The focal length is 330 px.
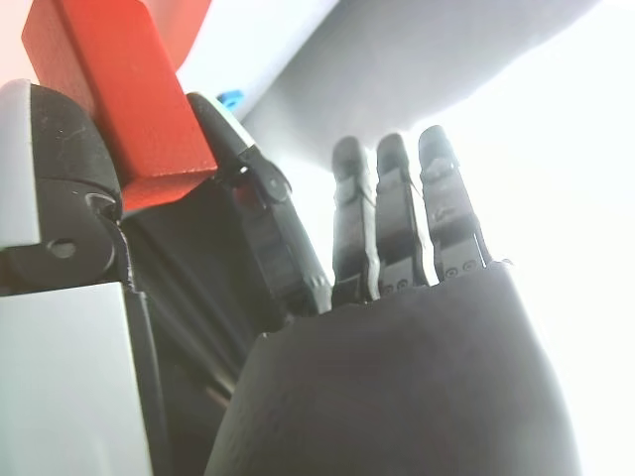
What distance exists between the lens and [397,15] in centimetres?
25.6

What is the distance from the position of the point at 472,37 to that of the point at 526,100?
0.066 meters

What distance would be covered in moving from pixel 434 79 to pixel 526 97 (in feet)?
0.244

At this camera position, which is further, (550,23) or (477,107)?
(477,107)

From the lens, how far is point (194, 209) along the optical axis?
0.715 meters

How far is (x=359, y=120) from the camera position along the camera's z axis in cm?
34.2

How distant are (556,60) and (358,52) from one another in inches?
6.24

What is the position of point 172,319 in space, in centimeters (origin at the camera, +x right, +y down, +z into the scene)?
(-34.0, 13.6, 66.3)

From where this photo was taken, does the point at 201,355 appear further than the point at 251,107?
Yes

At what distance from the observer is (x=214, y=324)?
0.696 metres

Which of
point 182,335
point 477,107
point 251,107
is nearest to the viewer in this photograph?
point 477,107

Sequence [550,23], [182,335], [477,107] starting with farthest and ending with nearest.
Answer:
[182,335] > [477,107] > [550,23]

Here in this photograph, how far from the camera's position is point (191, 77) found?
0.246 meters

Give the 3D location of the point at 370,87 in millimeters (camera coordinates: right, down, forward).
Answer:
(29, -158, 311)

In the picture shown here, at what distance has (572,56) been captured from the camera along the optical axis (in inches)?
8.67

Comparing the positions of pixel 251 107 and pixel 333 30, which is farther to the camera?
pixel 251 107

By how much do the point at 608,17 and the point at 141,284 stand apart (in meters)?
0.748

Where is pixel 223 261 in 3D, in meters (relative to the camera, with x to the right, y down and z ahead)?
(-0.258, 0.019, 0.727)

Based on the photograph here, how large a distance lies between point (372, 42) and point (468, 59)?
84 mm

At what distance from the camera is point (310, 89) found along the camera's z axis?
35.0cm

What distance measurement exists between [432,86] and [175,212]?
60.0cm

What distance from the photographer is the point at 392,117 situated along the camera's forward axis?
12.59 inches

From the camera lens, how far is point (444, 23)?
0.242m
